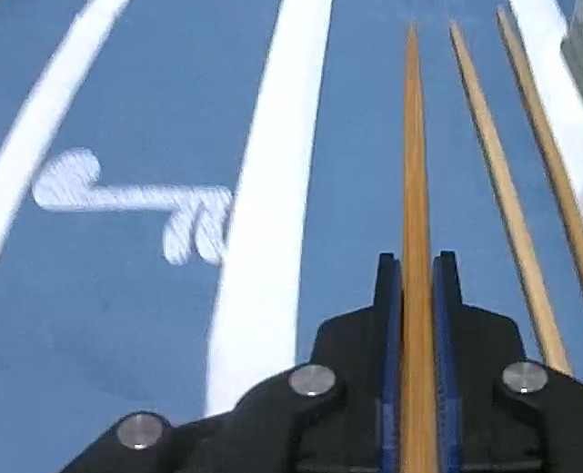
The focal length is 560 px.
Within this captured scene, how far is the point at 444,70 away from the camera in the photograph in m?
0.253

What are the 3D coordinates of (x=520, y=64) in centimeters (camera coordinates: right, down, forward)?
(11.1, -8.3, 24.6)

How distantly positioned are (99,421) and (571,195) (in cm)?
19.3

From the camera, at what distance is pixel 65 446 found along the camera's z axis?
171 millimetres

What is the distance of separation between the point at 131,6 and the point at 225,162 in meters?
0.155

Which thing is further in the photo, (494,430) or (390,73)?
(390,73)

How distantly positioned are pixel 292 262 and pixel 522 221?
86mm

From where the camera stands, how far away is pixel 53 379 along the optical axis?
18.6cm

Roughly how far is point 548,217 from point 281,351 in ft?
0.367

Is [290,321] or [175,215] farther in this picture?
[175,215]

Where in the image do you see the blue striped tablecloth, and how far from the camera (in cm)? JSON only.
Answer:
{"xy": [100, 270], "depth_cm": 21.0}

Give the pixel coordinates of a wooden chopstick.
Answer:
(416, 180)

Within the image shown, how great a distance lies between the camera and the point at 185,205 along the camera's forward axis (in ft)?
0.735

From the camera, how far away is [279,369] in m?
0.180

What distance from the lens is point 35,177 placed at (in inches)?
9.59

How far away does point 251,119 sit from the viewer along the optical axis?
24.8 centimetres

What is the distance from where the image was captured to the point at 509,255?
0.626 feet

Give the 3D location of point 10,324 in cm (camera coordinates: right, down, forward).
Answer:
(-11.2, 3.8, 20.0)

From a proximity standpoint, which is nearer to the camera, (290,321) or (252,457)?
(252,457)
